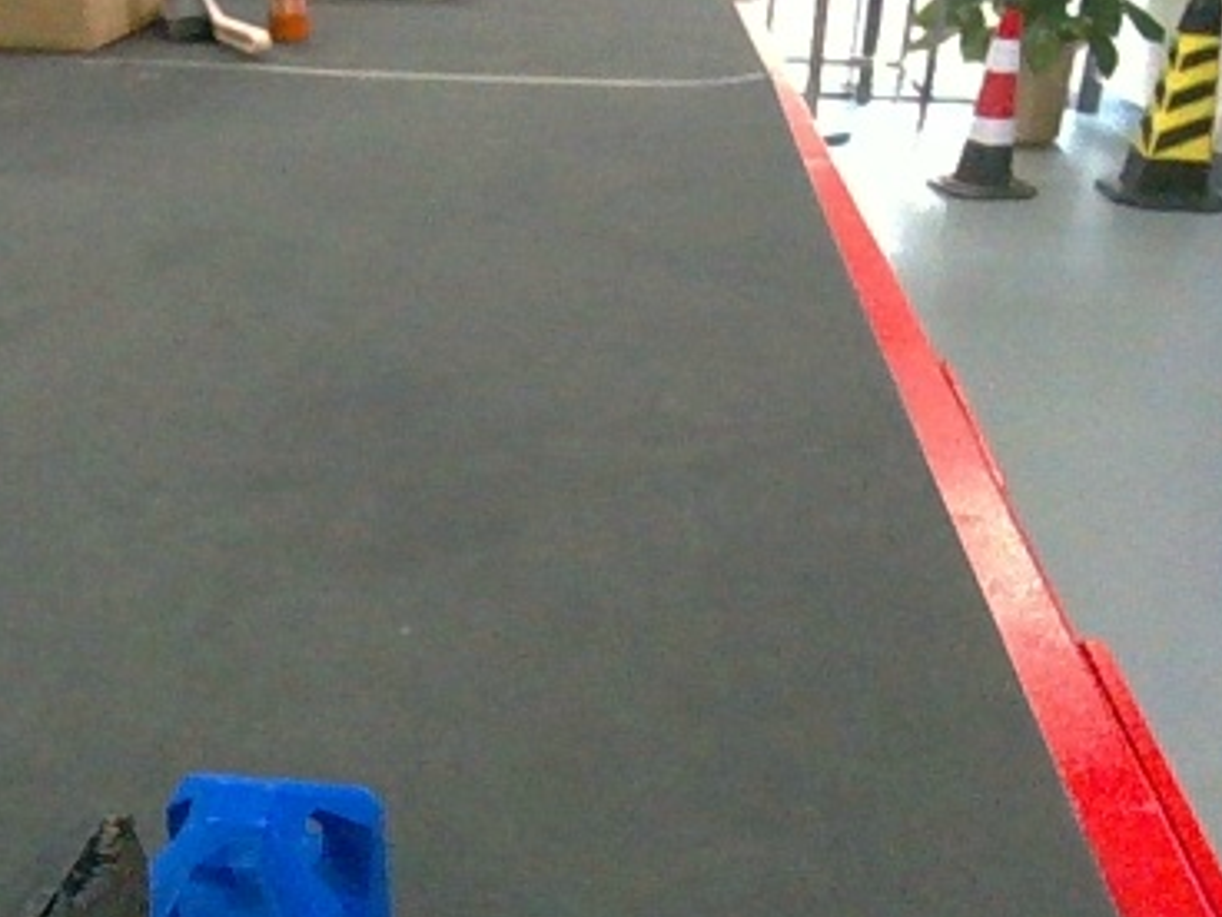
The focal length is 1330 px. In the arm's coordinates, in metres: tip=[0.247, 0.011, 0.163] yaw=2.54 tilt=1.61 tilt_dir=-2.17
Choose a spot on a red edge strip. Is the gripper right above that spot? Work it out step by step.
Red edge strip: pixel (1180, 915)
Where the gripper would land: below the picture
Error right in the picture ≈ 0.168 m
Error up in the picture ≈ 0.201 m
Picture right, in the arm's axes = (cos(yaw), sin(yaw)) = (cos(2.54), sin(2.54)) = (-0.824, 0.566)
Picture up, in the arm's axes = (-sin(yaw), cos(yaw)) = (-0.566, -0.824)
Move = error right × picture right + error up × picture up = 0.168 × (-0.824, 0.566) + 0.201 × (-0.566, -0.824) = (-0.252, -0.071) m
Goal = tip + move = (0.247, 0.011) + (-0.252, -0.071) = (-0.005, -0.060) m
Length of the move = √((-0.252)² + (-0.071)²) = 0.262 m
Lined up (within 0.02 m)? 0.262 ≥ 0.02, so no
